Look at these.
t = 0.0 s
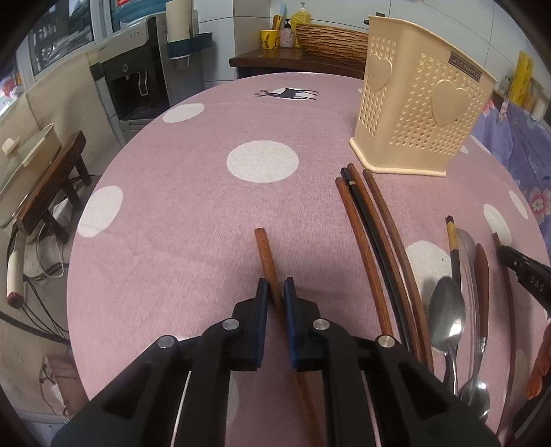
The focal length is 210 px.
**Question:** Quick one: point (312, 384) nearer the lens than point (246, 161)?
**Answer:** Yes

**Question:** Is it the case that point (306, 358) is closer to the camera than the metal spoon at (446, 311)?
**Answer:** Yes

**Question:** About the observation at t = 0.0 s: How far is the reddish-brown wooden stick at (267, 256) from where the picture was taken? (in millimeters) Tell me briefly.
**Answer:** I'd say 141mm.

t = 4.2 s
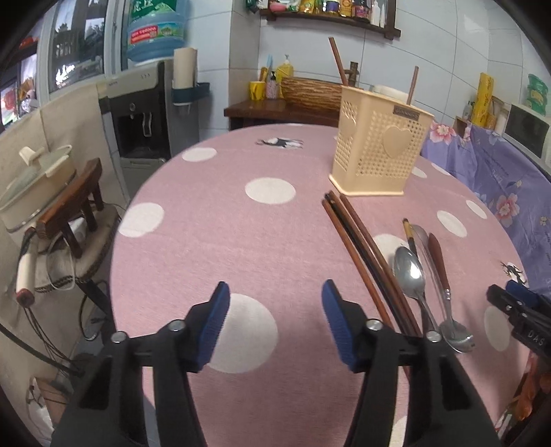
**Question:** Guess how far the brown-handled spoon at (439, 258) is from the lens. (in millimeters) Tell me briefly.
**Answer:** It's about 205mm away.

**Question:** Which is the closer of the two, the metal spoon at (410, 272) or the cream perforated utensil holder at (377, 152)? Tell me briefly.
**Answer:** I'd say the metal spoon.

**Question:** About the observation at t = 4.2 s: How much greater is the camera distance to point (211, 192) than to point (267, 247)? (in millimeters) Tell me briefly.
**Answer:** Close to 68mm.

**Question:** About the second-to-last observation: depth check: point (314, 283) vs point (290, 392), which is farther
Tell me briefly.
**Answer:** That would be point (314, 283).

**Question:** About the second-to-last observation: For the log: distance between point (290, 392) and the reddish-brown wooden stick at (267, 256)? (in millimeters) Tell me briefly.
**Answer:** The distance is about 89mm.

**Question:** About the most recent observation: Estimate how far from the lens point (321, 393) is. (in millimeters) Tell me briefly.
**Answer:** Maybe 116mm.

